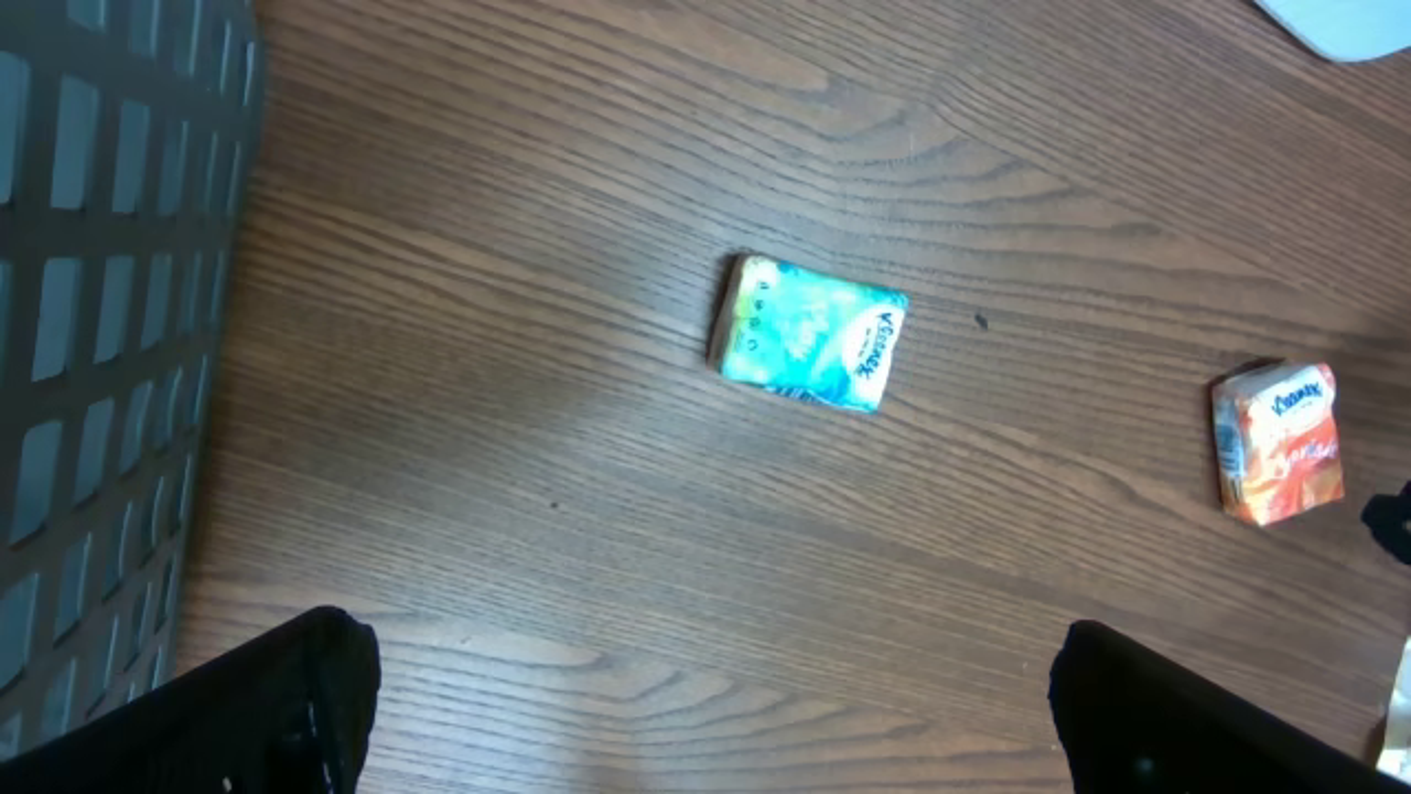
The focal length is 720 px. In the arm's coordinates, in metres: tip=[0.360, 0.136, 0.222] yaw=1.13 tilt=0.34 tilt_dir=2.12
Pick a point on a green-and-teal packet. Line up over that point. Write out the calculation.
Green-and-teal packet: at (805, 327)
Spot straight below the gripper: (606, 387)
Offset right in the picture ≈ 0.081 m
Offset up in the picture ≈ 0.028 m
Picture right, in the arm's axes = (cos(yaw), sin(yaw)) = (cos(1.13), sin(1.13)) = (0.427, 0.904)
Picture up, in the arm's axes = (-sin(yaw), cos(yaw)) = (-0.904, 0.427)
Move = offset right * picture right + offset up * picture up = 0.081 * (0.427, 0.904) + 0.028 * (-0.904, 0.427) = (0.009, 0.085) m
Target = tip + move = (0.360, 0.136) + (0.009, 0.085) = (0.369, 0.221) m
Distance to move = sqrt(0.009^2 + 0.085^2) = 0.085 m
Lined up already (within 0.02 m)? 0.085 >= 0.02, so no
